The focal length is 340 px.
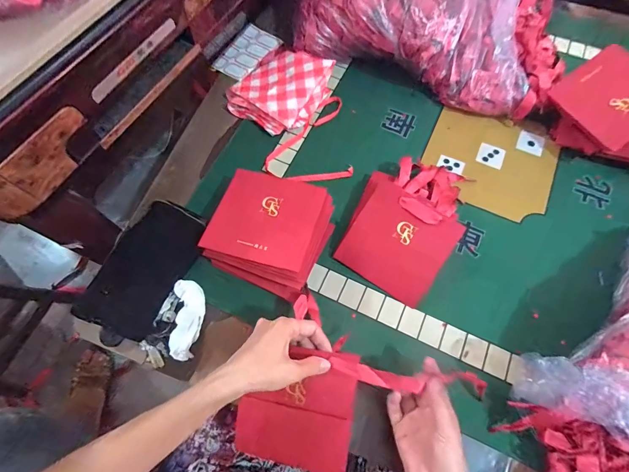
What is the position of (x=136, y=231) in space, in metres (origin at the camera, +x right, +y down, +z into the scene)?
(-0.268, -0.006, 0.509)

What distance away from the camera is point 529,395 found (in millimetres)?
411

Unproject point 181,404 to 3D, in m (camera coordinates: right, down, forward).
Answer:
(-0.128, 0.162, 0.326)

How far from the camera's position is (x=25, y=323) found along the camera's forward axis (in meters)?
0.819

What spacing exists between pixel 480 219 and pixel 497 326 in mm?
171

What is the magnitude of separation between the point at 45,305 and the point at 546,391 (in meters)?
1.051

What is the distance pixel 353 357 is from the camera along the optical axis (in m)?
0.416

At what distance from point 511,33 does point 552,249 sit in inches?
14.46

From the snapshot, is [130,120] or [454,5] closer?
[130,120]

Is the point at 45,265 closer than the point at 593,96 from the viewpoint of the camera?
No

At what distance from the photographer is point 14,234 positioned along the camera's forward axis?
3.503ft

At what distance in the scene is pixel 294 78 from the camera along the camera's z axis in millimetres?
588

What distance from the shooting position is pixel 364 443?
1.642ft

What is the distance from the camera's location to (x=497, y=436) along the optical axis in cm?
43.1

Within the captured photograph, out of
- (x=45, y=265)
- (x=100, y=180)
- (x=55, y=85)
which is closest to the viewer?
(x=55, y=85)

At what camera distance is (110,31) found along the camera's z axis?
1.216 ft

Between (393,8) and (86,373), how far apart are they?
1067mm

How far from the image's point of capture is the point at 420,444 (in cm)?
36.9

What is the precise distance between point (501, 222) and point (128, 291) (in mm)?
584

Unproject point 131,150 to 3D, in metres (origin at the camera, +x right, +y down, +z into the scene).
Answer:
(-0.267, -0.125, 0.492)

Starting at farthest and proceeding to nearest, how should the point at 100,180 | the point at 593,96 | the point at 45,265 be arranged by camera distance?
the point at 45,265 → the point at 593,96 → the point at 100,180

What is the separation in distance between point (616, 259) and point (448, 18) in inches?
17.89
